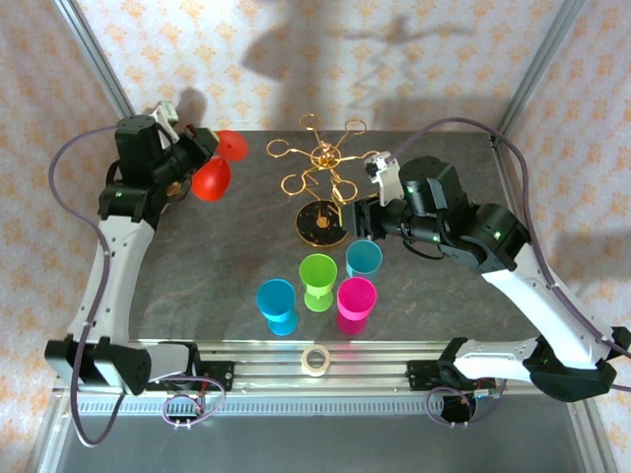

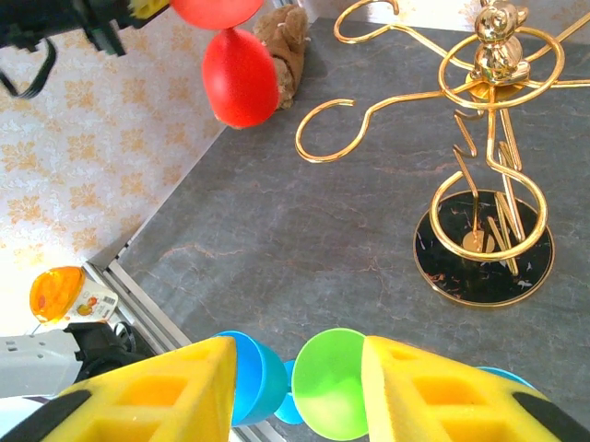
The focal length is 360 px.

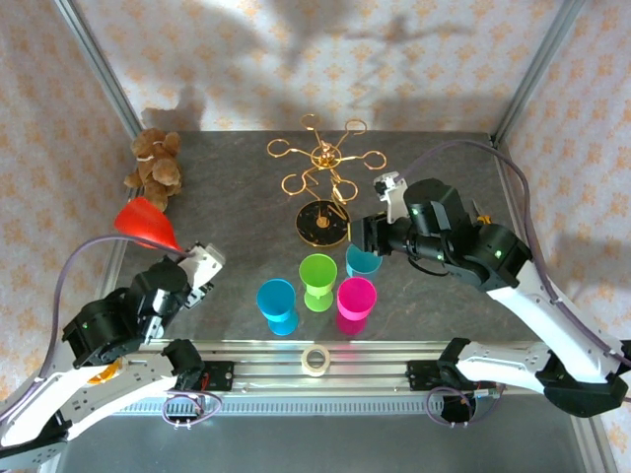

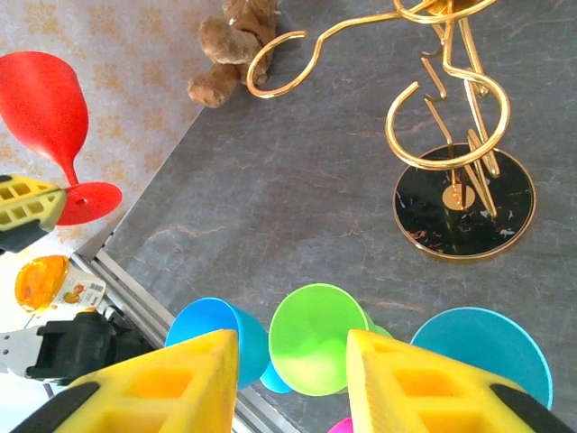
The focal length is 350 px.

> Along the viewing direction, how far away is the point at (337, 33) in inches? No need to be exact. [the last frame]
Estimated at 27 inches.
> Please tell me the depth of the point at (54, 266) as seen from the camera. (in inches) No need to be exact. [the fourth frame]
Roughly 22 inches from the viewpoint.
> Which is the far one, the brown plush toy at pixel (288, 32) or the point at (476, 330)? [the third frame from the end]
The farther one is the brown plush toy at pixel (288, 32).
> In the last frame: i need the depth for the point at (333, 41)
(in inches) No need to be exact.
I'd estimate 26 inches.
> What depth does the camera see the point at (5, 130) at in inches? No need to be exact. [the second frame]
22 inches from the camera.
